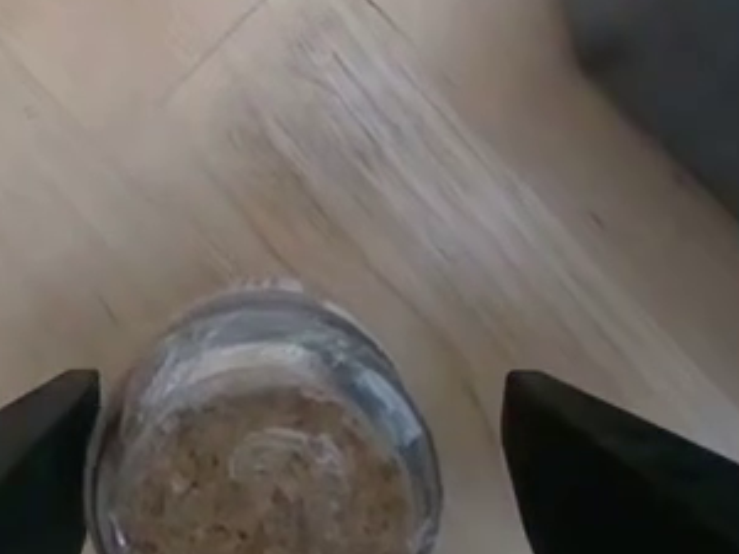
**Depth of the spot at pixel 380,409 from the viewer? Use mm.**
87 mm.

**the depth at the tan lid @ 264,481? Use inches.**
3.3 in.

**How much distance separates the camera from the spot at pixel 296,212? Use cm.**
13.3 cm.

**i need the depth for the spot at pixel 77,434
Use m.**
0.086 m.

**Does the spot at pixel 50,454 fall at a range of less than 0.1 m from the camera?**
Yep.

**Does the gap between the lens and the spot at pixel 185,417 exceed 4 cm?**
Yep.

